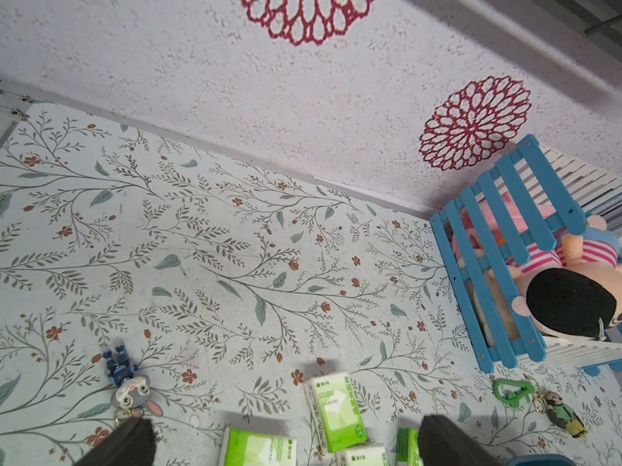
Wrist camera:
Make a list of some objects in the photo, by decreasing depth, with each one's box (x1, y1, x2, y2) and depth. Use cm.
1. green carabiner keychain: [493, 379, 536, 409], 47.9 cm
2. plush doll: [451, 192, 556, 260], 45.9 cm
3. green box: [305, 372, 368, 453], 34.6 cm
4. blue figurine keychain: [102, 342, 163, 424], 27.4 cm

